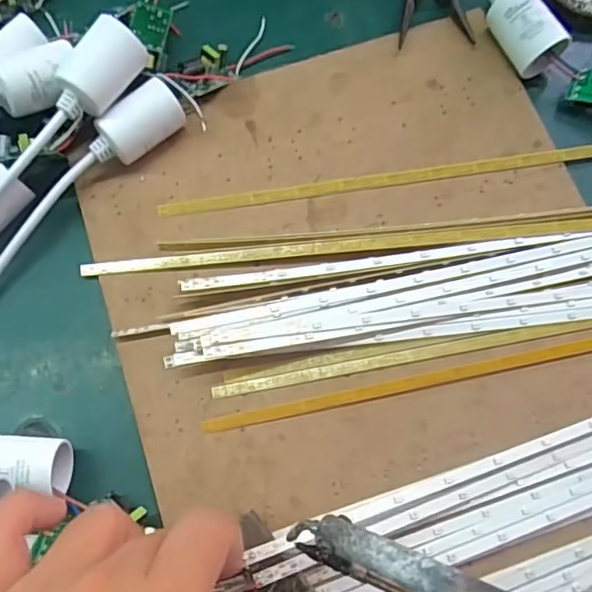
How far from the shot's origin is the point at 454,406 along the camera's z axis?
0.286 meters

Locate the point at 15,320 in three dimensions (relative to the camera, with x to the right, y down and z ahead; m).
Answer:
(-0.149, 0.013, 0.309)

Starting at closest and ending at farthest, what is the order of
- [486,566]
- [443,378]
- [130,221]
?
[486,566] → [443,378] → [130,221]

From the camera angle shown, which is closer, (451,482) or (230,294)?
(451,482)

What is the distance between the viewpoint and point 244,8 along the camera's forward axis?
37.6 centimetres

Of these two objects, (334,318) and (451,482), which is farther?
(334,318)

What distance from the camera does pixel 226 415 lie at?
28.5cm

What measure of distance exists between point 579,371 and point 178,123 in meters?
0.253

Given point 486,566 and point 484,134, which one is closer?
point 486,566

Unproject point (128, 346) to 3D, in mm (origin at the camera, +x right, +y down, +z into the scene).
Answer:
(-86, 27, 298)

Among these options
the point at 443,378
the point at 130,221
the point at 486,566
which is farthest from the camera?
the point at 130,221

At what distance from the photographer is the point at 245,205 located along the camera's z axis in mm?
325

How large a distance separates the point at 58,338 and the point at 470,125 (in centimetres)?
25.7

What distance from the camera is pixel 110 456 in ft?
0.926

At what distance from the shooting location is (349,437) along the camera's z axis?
0.914ft

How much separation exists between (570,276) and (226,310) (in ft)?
0.585

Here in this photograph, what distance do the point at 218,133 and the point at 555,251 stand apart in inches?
7.73

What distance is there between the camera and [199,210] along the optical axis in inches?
12.77

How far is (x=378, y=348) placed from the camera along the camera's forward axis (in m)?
0.292

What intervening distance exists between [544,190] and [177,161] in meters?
0.206

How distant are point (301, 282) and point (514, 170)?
0.455 feet

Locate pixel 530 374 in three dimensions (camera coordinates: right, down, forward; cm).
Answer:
(12.0, 4.0, 29.2)

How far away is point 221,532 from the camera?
199 mm
